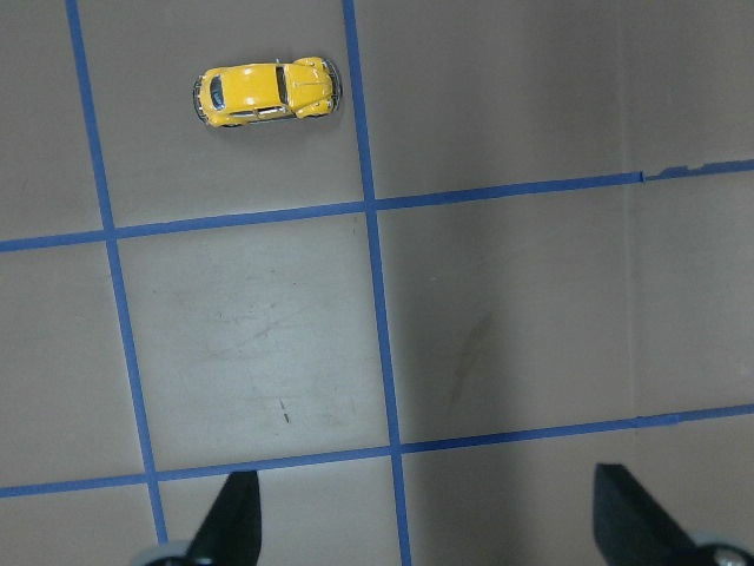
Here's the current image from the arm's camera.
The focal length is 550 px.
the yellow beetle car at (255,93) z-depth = 45.5 centimetres
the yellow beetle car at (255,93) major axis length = 12.9 centimetres
